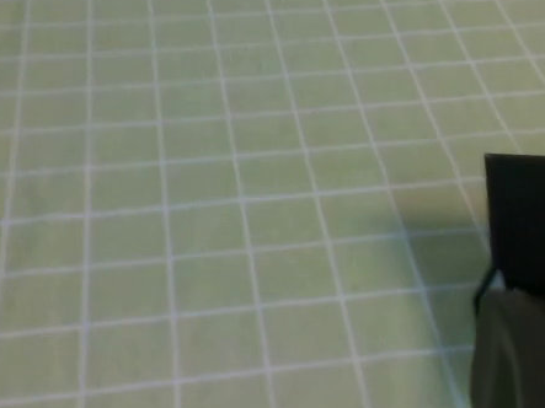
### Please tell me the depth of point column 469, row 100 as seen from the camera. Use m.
0.553 meters.

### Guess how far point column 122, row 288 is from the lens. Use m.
0.431 meters.

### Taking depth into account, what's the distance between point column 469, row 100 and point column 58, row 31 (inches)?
12.9 inches.

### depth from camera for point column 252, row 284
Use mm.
437 millimeters.

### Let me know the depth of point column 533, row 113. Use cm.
54.6 centimeters.

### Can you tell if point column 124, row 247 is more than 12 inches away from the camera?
Yes.

